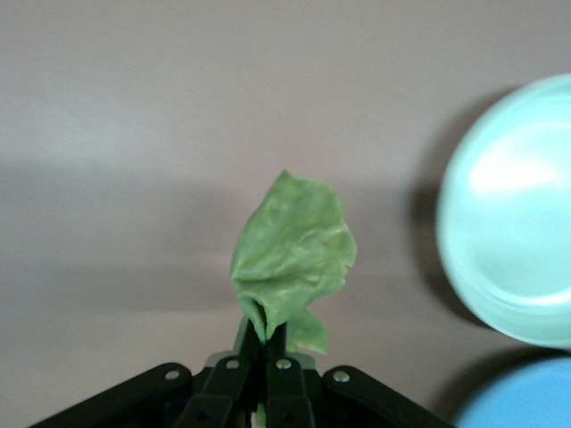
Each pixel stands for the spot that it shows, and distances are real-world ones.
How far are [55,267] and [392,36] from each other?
30.0 cm

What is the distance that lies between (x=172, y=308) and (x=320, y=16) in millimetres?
240

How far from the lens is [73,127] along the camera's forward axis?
0.244 meters

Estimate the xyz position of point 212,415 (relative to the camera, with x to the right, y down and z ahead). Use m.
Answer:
(-0.020, 0.051, 0.089)

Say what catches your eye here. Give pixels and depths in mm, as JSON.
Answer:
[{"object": "lettuce", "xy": [293, 256], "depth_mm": 137}]

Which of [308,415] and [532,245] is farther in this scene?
[532,245]

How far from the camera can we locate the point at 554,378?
0.921 ft

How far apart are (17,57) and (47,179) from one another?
0.085 meters

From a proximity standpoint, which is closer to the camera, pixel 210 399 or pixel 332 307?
pixel 210 399

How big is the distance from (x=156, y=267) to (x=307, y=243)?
0.162 m

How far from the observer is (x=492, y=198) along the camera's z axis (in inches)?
10.37

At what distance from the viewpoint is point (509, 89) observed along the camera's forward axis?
257 mm

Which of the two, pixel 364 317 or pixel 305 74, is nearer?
pixel 305 74

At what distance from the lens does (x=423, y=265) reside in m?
0.270

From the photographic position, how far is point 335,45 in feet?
0.811

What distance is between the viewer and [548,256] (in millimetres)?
268

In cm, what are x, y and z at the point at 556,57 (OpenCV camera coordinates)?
(20.0, -12.0, 25.6)

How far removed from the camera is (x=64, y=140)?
24.5 cm
